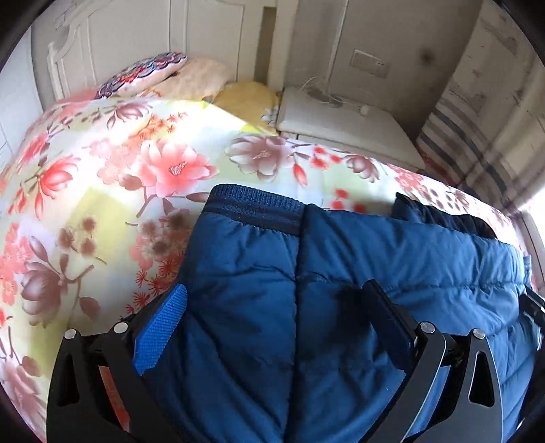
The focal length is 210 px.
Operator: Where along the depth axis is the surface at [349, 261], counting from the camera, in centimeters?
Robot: The depth is 11.3 centimeters.
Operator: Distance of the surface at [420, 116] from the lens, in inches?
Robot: 29.2 inches.
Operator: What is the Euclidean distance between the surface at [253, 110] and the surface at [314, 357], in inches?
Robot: Looks like 26.0 inches.
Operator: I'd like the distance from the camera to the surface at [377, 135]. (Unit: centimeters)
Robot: Around 60.2 centimeters.
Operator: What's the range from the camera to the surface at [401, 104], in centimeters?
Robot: Around 72.8 centimeters.
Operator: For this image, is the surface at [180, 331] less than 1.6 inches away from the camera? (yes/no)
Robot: No.
